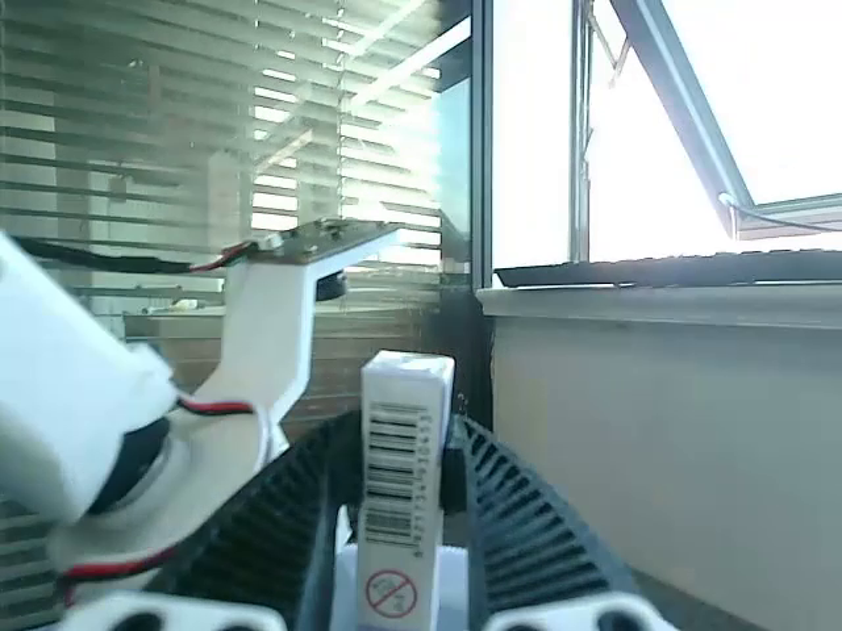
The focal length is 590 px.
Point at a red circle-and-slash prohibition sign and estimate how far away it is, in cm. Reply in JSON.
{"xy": [388, 594], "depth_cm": 12.4}
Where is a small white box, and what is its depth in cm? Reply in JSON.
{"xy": [401, 487], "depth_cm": 11.8}
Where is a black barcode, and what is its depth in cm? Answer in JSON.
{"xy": [386, 463], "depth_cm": 11.8}
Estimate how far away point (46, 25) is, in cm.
55.5
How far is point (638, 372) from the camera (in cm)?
56.8
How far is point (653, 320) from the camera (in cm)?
51.3
